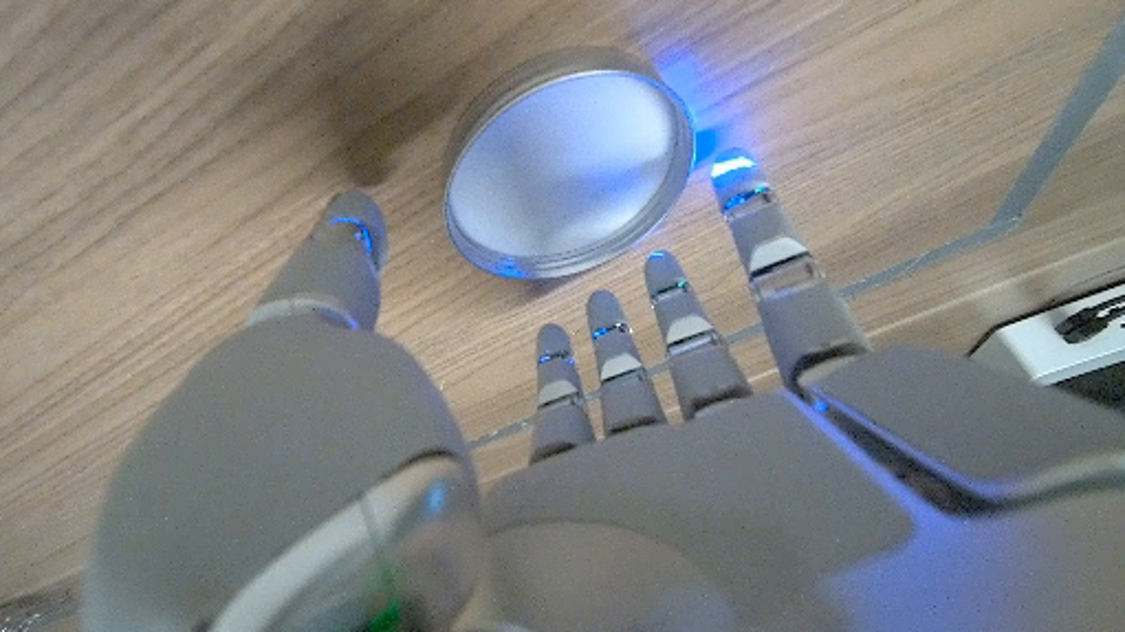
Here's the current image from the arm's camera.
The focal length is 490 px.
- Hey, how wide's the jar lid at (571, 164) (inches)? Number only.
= 3.3
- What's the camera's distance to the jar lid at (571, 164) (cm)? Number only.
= 16.1
